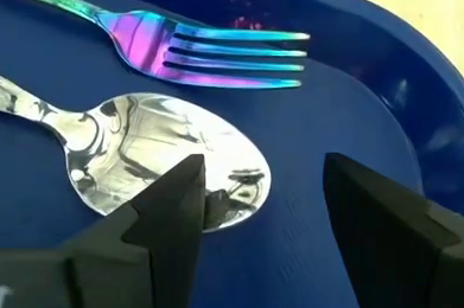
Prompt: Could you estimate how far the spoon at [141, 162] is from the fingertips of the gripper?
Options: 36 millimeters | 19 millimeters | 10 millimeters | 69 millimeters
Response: 36 millimeters

